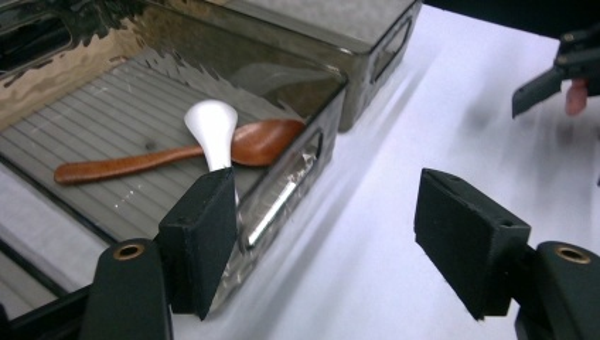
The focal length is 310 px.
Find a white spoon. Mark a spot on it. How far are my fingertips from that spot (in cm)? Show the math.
Where the fingertips would meet: pixel (326, 190), depth ≈ 11.4 cm
White spoon: pixel (214, 128), depth ≈ 23.4 cm
Forward = object depth − fingertip depth = 23.4 − 11.4 = 12.0 cm
Right of the fingertips ≈ -7.5 cm
Down from the fingertips ≈ -3.9 cm
Total distance = √(forward² + right² + down²) = √(12.0² + (-7.5)² + (-3.9)²) = 14.7 cm
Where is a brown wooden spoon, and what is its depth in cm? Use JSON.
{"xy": [261, 142], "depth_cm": 23.1}
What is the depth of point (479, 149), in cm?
26.5
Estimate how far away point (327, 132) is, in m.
0.202
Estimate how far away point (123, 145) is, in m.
0.247
